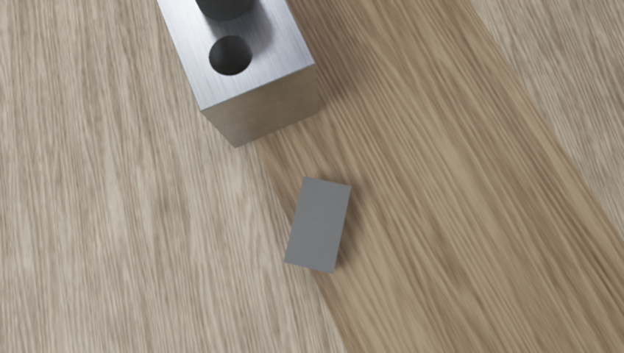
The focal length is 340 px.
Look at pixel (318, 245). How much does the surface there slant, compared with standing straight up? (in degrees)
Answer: 90
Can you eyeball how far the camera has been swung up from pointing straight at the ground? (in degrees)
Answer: 11
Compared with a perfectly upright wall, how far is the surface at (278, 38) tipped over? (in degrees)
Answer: 90
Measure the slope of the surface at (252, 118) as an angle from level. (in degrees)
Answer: 90
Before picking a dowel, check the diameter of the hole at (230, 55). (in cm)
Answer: 2.7
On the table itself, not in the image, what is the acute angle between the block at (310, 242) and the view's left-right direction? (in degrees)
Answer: 77
